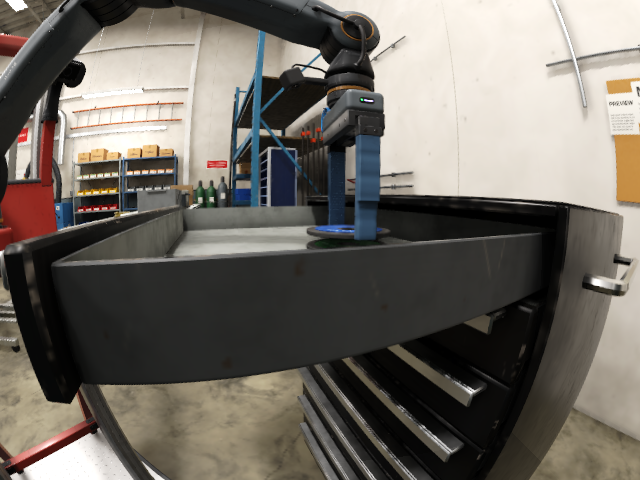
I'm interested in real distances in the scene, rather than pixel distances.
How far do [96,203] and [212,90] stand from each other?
3.70m

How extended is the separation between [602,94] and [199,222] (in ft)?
5.81

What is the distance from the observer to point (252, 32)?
5615 millimetres

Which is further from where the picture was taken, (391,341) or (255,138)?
(255,138)

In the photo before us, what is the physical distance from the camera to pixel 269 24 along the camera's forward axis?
1.006ft

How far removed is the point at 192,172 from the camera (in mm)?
5713

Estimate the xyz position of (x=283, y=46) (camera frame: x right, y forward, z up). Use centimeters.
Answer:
(-89.4, 577.3, 473.9)

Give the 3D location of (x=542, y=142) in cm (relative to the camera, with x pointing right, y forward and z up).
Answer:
(119.8, 112.9, 52.5)

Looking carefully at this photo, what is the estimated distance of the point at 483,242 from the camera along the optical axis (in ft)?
0.54

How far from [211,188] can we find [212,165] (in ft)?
1.89

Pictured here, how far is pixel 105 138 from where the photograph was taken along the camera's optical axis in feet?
15.67

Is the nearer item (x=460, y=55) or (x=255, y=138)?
(x=460, y=55)

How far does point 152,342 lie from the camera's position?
9.7cm

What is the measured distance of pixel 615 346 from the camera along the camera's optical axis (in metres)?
0.74

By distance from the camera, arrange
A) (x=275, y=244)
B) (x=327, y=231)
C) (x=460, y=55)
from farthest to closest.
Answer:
(x=460, y=55)
(x=275, y=244)
(x=327, y=231)

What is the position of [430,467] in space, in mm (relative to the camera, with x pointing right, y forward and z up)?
(157, 290, -324)

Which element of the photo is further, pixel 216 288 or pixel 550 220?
pixel 550 220

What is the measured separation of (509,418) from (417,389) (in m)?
0.14

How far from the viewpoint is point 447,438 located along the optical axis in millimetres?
257

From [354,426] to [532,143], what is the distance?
5.226 feet

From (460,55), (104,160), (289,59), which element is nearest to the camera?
(460,55)

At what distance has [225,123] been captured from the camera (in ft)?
19.08

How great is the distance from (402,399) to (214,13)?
624 mm
